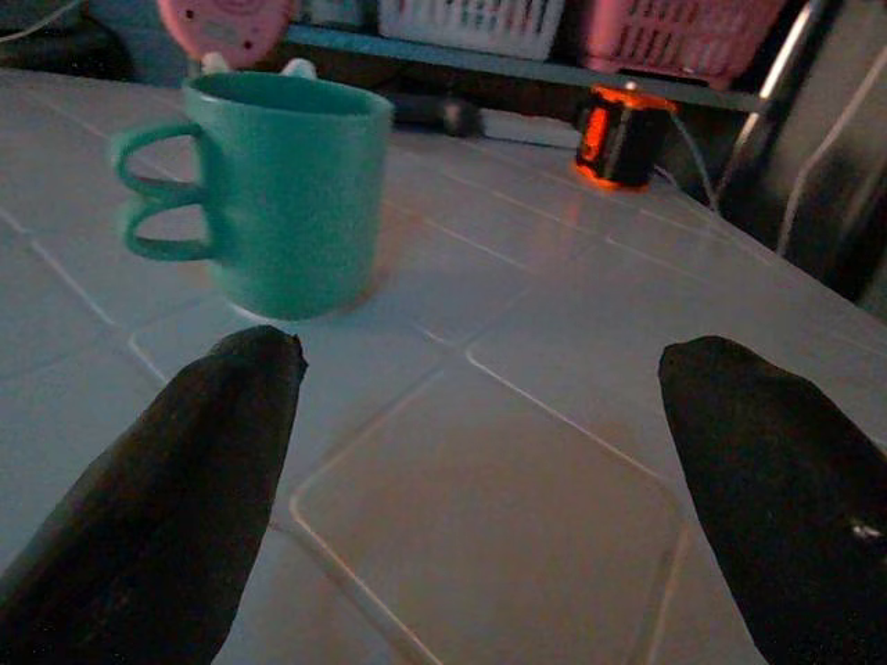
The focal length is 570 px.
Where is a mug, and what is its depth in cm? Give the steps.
Location: (284, 187)
Edges: (116, 172), (380, 205)
Size in the image = sqrt((380 - 116)**2 + (205 - 172)**2) = 266 px
True size ~ 9.7 cm
Depth = focal length * true size / size in the image = 570 * 9.7 / 266 = 20.8 cm
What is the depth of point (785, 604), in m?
0.068
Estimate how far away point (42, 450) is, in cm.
16.7
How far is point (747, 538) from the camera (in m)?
0.075
